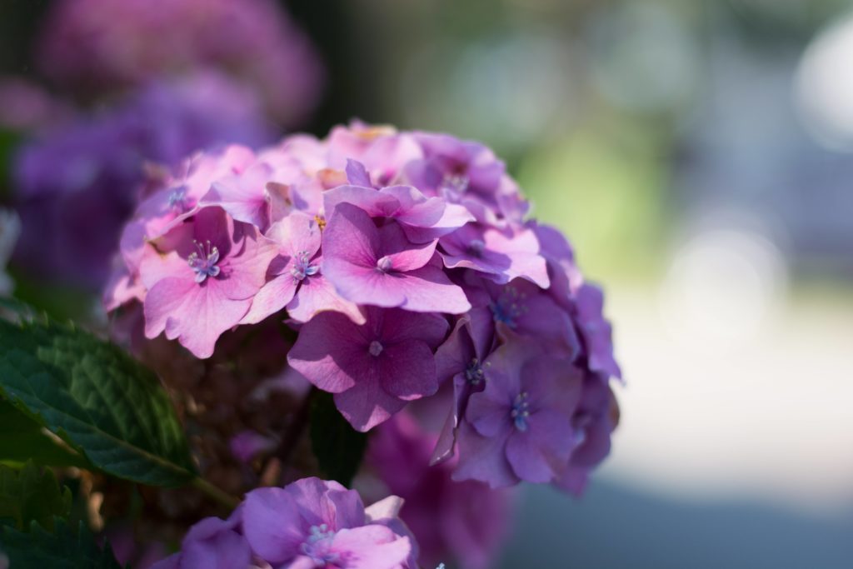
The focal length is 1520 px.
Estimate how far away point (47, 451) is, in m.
0.432
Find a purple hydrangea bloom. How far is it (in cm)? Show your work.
Location: (396, 293)
Edge pixels: (157, 182), (614, 404)
Span in pixels = √((614 - 157)² + (404 - 182)²) = 508 px
Real span ≈ 14.2 cm
Distance = focal length · real span / span in pixels = 1520 · 14.2 / 508 = 42.5 cm
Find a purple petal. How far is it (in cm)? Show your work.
Location: (192, 313)
Edge pixels: (144, 308), (241, 317)
Span in pixels = √((241 - 144)² + (317 - 308)²) = 97 px
Real span ≈ 2.7 cm
Distance = focal length · real span / span in pixels = 1520 · 2.7 / 97 = 42.3 cm
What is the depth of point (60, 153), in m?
0.678
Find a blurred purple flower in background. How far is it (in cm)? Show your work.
Location: (113, 171)
Edge pixels: (16, 252), (234, 83)
Span in pixels = √((234 - 16)² + (252 - 83)²) = 276 px
Real span ≈ 12.3 cm
Distance = focal length · real span / span in pixels = 1520 · 12.3 / 276 = 67.7 cm
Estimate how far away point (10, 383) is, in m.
0.409
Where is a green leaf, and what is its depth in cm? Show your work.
Location: (334, 440)
Edge pixels: (317, 391), (349, 486)
Span in pixels = √((349 - 317)² + (486 - 391)²) = 100 px
Real span ≈ 2.8 cm
Distance = focal length · real span / span in pixels = 1520 · 2.8 / 100 = 42.6 cm
